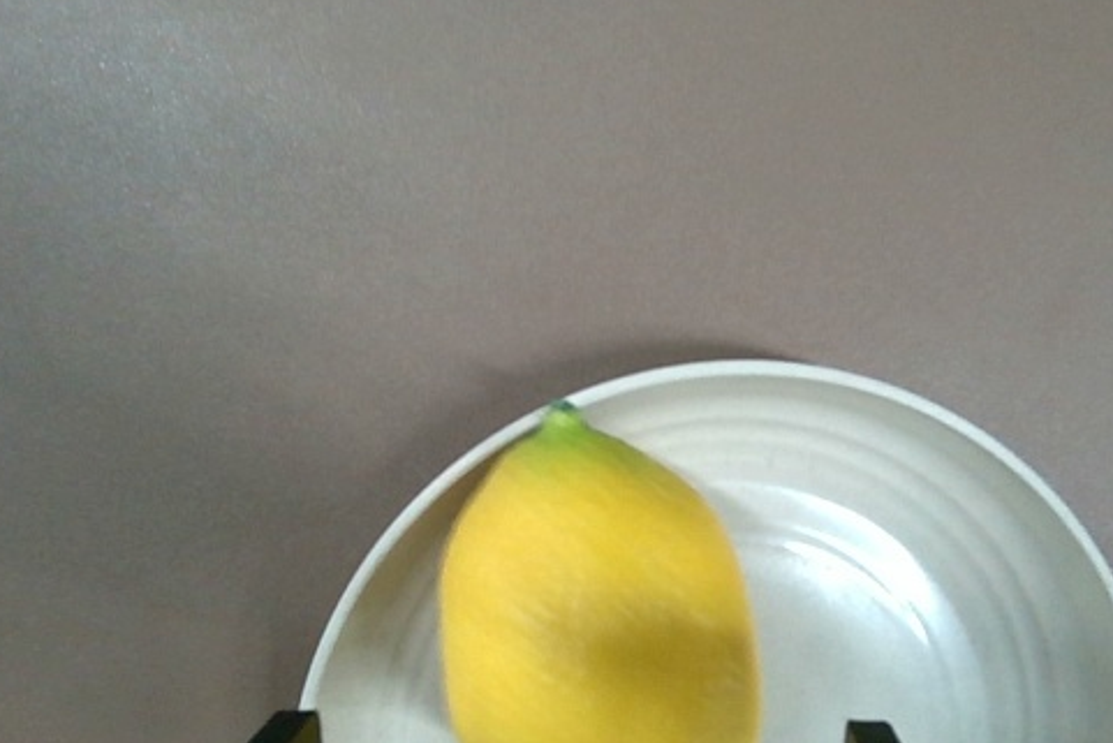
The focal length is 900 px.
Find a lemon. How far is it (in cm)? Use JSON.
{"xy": [600, 646], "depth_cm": 15.6}
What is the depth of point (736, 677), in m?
0.167
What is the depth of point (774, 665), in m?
0.213
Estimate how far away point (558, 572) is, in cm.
15.8
